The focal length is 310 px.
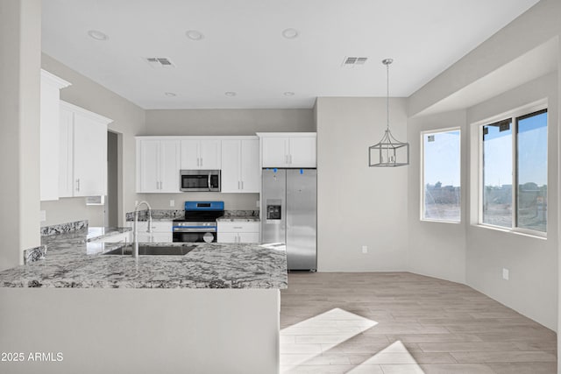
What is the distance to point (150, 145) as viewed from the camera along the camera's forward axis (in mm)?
5270

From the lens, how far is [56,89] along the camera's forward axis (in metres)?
2.41

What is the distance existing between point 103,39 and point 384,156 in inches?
160

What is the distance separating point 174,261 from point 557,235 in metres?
3.37

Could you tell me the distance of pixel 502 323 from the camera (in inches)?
122

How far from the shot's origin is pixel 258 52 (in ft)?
10.7

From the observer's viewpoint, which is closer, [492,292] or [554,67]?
[554,67]

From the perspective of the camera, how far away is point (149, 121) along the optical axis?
18.5 ft

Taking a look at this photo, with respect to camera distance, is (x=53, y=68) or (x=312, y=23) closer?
(x=312, y=23)

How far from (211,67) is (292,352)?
3.16m

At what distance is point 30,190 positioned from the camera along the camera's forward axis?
1.93m

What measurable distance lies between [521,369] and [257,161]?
410 cm

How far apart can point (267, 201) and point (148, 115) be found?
2.80 m

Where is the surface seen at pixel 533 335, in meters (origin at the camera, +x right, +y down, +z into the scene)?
(2.33, 1.37, 2.85)

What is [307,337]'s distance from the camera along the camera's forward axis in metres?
2.82

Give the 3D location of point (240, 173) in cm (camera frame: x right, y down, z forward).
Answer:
(-68, -22, 527)

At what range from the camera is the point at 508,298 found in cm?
352

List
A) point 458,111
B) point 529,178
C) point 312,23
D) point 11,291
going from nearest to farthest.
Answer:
point 11,291 → point 312,23 → point 529,178 → point 458,111

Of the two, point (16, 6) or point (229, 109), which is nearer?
point (16, 6)

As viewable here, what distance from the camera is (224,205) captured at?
5.57m

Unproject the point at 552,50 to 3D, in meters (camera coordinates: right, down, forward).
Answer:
(2.14, -1.07, 2.43)

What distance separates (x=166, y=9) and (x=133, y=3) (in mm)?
243

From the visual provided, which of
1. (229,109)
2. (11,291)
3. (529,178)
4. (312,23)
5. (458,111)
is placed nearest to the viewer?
(11,291)
